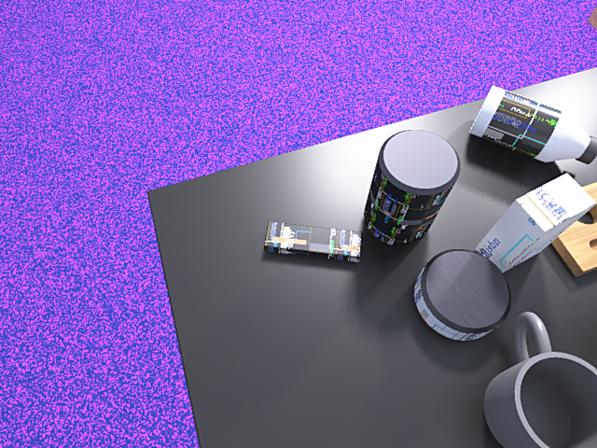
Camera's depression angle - 61 degrees
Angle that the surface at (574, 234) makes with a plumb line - 90 degrees
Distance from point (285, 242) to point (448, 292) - 16.9 centimetres
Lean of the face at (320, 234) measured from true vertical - 90 degrees
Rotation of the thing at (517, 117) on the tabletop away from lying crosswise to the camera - 29 degrees
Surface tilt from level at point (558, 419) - 0 degrees
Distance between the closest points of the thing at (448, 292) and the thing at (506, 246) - 1.1 centimetres
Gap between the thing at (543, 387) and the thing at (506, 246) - 5.1 centimetres
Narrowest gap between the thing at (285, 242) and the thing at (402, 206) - 1.2 centimetres
